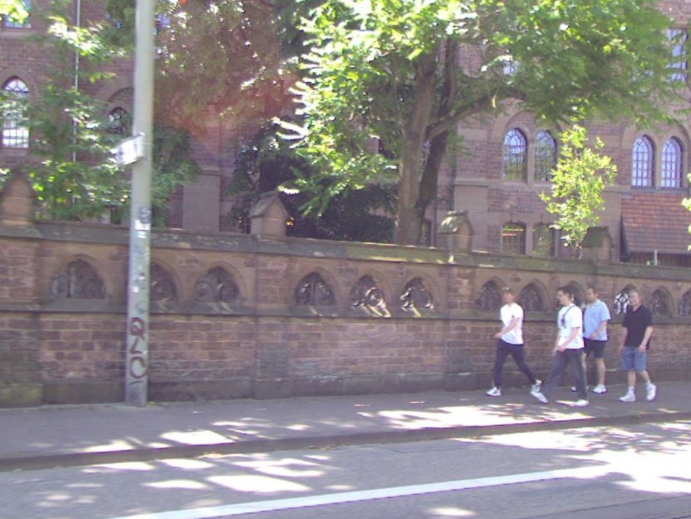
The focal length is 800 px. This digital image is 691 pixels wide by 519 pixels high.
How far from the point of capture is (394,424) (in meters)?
9.57

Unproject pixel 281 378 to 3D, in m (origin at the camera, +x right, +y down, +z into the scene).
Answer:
(-0.95, 1.66, 11.43)

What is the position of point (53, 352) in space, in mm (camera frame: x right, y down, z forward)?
(-3695, 1128, 9875)

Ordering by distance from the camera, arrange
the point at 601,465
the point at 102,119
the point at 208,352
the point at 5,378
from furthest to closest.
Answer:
the point at 102,119 > the point at 208,352 > the point at 5,378 > the point at 601,465

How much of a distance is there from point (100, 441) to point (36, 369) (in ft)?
8.07

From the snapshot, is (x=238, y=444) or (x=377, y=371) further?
(x=377, y=371)

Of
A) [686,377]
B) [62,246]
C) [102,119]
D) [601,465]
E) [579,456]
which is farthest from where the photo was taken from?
[686,377]

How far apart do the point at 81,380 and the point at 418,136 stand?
8.06 m

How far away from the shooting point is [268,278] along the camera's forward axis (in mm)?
11430

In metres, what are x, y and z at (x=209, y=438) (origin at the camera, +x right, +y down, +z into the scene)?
(-1.42, 1.79, 8.20)

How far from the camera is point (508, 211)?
3134 cm

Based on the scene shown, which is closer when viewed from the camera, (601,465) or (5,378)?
(601,465)

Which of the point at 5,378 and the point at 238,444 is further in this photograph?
the point at 5,378

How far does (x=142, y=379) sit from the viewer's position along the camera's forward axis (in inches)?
408

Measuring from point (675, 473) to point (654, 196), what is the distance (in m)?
26.6

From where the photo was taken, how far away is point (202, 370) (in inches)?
432

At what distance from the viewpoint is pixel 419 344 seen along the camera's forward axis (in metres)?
13.0

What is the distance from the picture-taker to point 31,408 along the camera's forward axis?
910cm

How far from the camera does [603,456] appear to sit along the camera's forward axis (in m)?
8.26

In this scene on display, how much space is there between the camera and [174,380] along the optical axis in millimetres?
10688

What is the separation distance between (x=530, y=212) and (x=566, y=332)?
64.5ft

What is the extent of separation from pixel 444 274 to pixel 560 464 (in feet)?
18.9

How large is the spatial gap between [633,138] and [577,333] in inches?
878
